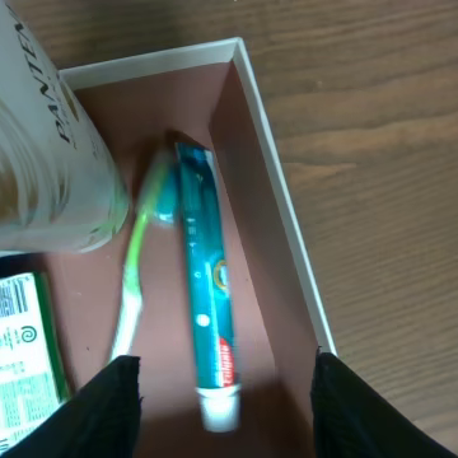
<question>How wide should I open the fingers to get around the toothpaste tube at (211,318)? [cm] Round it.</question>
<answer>around 2 centimeters</answer>
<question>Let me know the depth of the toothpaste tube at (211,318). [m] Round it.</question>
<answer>around 0.20 meters</answer>
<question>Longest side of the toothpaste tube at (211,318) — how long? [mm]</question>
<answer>around 148 millimeters</answer>
